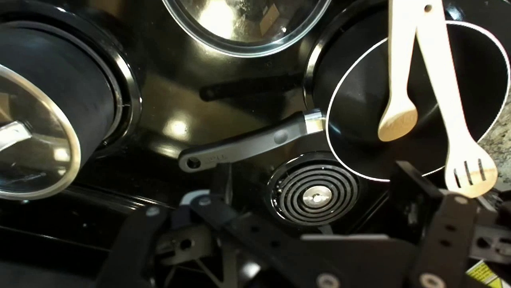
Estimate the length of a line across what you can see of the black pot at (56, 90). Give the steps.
True size: about 18.7 cm
Opposite edges: (57, 36), (57, 192)
Size in the image = 192 - 36 = 156 px
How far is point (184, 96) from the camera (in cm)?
42.5
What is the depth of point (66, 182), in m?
0.337
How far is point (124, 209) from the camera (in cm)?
53.2
